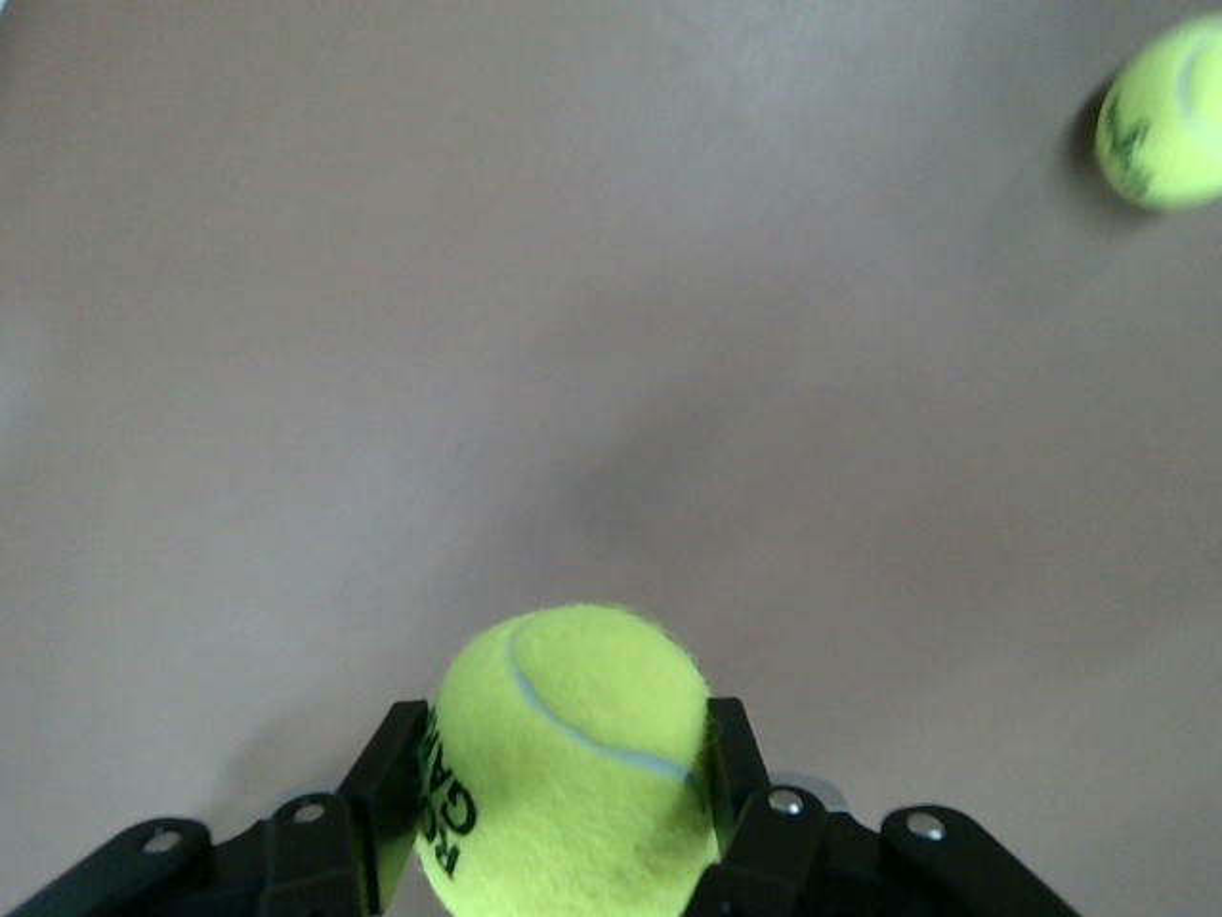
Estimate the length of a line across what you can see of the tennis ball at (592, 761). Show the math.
Physical span ≈ 5.5 cm
Opposite edges: (421, 761), (703, 761)
Apparent span = 703 - 421 = 282 px
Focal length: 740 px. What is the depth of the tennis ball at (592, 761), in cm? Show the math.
Depth = focal length × physical span / apparent span = 740 × 5.5 / 282 = 14.4 cm
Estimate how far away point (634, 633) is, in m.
0.158
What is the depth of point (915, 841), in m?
0.101
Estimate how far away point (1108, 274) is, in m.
0.367
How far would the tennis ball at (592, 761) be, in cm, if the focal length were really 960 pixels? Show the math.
Depth = focal length × physical span / apparent span = 960 × 5.5 / 282 = 18.7 cm
